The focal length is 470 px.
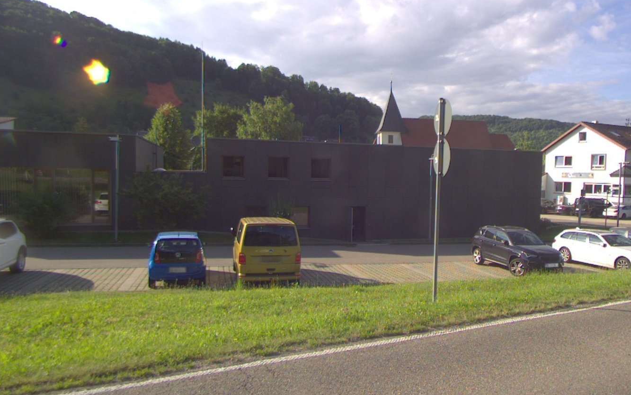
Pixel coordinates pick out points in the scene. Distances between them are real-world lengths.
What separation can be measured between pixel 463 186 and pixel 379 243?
9.02 m

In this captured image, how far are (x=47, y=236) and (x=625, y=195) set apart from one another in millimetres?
50767

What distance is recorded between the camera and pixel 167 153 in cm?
5249

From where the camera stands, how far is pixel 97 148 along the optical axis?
25.1 meters

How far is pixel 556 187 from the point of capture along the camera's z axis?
180 ft

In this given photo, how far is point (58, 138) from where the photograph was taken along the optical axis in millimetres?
24756

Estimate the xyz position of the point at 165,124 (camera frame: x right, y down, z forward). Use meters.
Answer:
(-16.21, -7.57, 52.40)

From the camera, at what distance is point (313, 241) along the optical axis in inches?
972

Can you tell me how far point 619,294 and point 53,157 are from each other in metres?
25.4

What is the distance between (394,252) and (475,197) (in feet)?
38.1

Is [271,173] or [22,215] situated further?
[271,173]

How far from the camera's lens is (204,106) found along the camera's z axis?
7509 centimetres

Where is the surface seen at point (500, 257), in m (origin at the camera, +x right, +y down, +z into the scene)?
(7.10, 2.20, 17.32)

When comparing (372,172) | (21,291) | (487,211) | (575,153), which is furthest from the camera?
(575,153)

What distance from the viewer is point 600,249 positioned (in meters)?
18.1

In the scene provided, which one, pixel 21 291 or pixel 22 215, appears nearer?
pixel 21 291

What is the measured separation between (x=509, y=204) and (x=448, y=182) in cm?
490

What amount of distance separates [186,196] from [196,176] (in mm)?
2261

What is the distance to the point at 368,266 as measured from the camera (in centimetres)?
1748

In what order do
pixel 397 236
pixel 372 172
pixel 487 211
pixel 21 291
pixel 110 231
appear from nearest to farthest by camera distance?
pixel 21 291, pixel 110 231, pixel 397 236, pixel 372 172, pixel 487 211

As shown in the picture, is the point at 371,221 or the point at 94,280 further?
the point at 371,221

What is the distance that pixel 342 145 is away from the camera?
28.0 m

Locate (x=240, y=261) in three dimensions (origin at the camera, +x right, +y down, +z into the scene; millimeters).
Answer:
(-2075, 1728, 13292)
